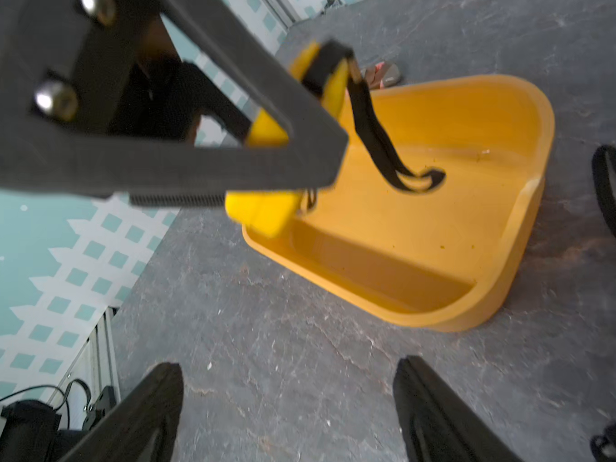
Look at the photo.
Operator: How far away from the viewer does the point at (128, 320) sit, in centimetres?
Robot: About 55 cm.
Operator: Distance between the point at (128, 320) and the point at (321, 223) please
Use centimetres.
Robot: About 43 cm.
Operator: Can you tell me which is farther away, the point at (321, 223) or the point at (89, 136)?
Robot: The point at (321, 223).
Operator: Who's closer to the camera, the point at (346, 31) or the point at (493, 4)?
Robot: The point at (493, 4).
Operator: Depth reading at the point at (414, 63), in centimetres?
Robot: About 35 cm.
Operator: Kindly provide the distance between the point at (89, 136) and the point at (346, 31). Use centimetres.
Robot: About 53 cm.
